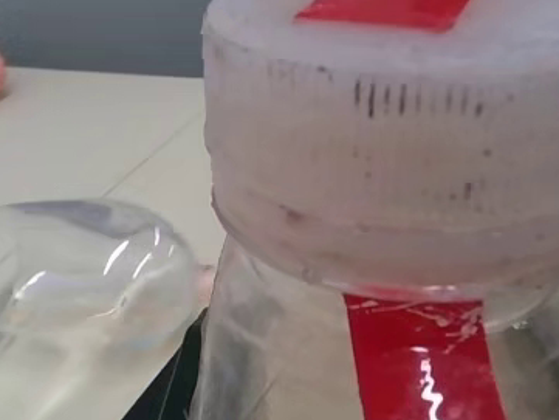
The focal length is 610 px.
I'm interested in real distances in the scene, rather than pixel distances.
Point (137, 259) and point (92, 352) are 5.0 cm apart.
Relative to the camera, point (154, 310) sits at a depth of 28.1 cm.
The camera sees point (48, 383) at a depth of 27.4 cm.
Point (137, 259) has a depth from the camera of 28.4 cm.
The vector from point (99, 271) to point (48, 383) has a length of 5.4 cm.
In this image, the depth of point (154, 236) is roughly 28.8 cm.
Taking depth into account, point (154, 236) and point (58, 298) are 5.4 cm apart.
Point (99, 271) has a depth from the camera of 28.8 cm.
